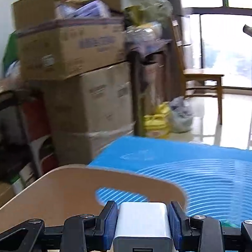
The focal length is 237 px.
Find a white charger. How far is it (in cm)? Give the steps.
Pixel: (143, 231)
Edges: (114, 233), (170, 233)
Apparent span = 170 - 114 = 56 px
Real span ≈ 2.6 cm
Depth = focal length * real span / apparent span = 237 * 2.6 / 56 = 11.0 cm
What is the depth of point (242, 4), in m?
2.34
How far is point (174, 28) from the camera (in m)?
1.68
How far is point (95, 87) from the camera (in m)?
0.96
